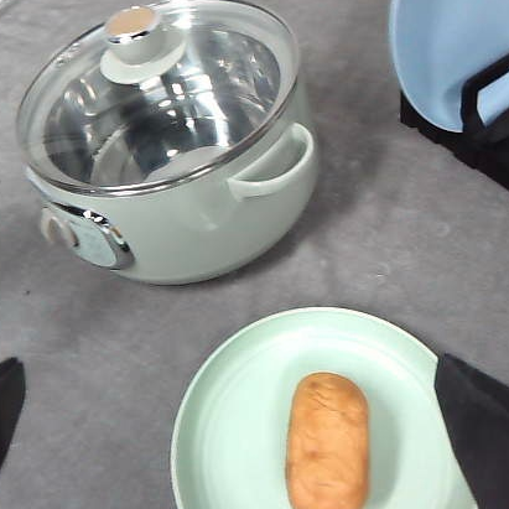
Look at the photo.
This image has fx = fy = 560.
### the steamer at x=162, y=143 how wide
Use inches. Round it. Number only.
9

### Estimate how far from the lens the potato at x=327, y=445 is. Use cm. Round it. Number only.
34

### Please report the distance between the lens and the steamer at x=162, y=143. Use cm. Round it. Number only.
58

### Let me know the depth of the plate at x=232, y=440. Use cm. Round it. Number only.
40

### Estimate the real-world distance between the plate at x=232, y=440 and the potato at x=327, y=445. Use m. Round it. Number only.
0.09

